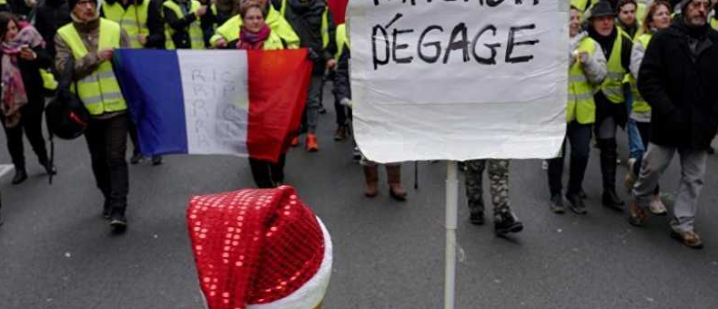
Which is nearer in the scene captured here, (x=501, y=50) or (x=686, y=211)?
(x=501, y=50)

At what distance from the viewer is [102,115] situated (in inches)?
259

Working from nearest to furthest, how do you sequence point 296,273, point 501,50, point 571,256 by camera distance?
point 296,273 < point 501,50 < point 571,256

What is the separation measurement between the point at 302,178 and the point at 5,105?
276 cm

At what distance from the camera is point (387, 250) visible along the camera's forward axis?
604 centimetres

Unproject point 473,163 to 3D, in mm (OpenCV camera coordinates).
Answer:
(858, 68, 6380)

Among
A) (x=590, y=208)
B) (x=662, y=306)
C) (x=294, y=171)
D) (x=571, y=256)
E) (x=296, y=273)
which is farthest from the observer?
(x=294, y=171)

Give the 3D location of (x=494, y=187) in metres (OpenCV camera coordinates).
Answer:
(1.00, 0.24, 6.27)

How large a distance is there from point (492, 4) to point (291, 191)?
57.7 inches

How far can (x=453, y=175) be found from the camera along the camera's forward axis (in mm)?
3097

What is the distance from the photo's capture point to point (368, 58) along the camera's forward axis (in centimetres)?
308

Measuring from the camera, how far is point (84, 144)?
33.4 ft

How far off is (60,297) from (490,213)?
10.9 feet

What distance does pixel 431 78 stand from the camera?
3088 millimetres

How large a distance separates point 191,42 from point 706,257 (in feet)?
24.4

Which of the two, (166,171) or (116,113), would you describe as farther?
(166,171)

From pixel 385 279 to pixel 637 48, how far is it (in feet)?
9.54

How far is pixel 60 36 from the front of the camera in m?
6.43

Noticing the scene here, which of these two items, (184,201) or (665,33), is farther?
(184,201)

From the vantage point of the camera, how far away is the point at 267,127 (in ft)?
22.3

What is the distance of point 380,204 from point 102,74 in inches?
96.1

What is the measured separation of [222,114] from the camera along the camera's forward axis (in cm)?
685

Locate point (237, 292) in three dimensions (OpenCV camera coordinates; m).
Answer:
(-0.24, 0.27, 1.71)
